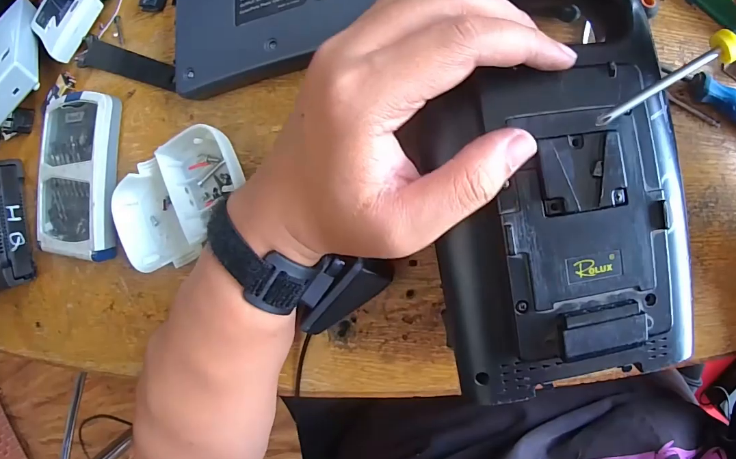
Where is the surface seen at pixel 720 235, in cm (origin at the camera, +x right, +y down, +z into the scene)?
(25.8, 0.2, 23.1)

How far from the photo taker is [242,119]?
11.69 inches

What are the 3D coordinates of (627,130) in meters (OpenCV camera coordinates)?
(0.117, -0.048, 0.162)

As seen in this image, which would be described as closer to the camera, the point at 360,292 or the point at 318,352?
the point at 360,292

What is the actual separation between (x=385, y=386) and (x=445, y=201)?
184 millimetres

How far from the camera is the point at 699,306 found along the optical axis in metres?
0.24

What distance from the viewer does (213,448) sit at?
0.796ft

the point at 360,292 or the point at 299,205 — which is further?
the point at 360,292

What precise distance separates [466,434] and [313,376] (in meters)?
0.13

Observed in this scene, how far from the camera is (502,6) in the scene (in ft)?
0.51

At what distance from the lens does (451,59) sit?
0.14 m

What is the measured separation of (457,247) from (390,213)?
6.1 cm

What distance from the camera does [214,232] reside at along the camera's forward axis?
22.4cm

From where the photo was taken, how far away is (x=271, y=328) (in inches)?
9.29

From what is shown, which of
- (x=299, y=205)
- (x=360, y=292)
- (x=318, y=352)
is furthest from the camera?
(x=318, y=352)

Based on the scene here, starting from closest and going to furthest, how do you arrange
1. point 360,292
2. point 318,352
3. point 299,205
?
point 299,205 → point 360,292 → point 318,352

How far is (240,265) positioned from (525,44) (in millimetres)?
171

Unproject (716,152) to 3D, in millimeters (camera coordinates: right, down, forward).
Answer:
(250, -61, 226)

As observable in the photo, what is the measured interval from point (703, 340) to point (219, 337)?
1.148 ft

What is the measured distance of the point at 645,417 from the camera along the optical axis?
0.25 m

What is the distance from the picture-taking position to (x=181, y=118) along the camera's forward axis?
0.31 m

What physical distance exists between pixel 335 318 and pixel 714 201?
284mm
